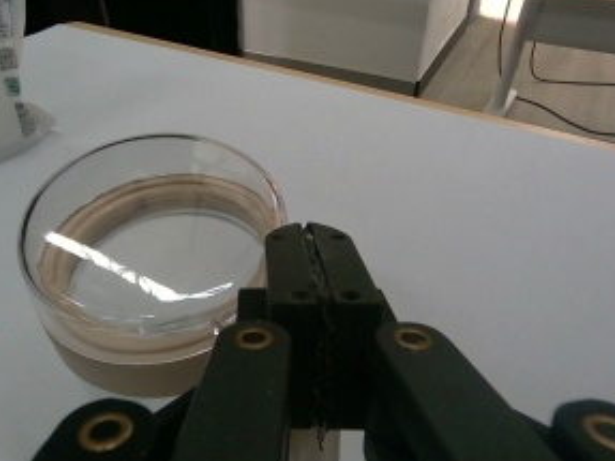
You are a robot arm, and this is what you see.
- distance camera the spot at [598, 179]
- 33.1 centimetres
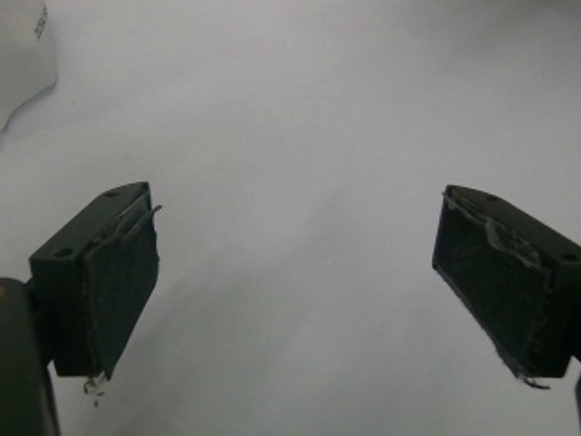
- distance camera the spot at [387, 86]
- 19.1 centimetres
